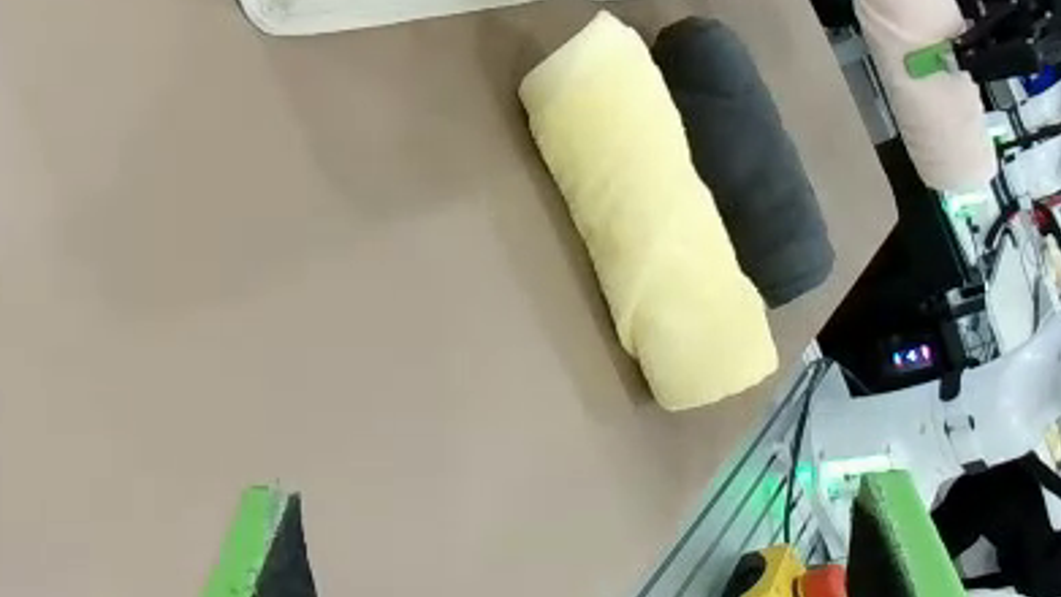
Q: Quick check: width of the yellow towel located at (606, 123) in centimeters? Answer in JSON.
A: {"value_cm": 7.2}
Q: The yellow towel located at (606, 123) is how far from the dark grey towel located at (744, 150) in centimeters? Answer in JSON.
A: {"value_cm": 16.7}
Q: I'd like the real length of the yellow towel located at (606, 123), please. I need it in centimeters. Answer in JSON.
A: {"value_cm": 20.9}
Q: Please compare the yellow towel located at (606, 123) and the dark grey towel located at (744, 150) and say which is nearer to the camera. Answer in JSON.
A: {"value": "yellow towel"}
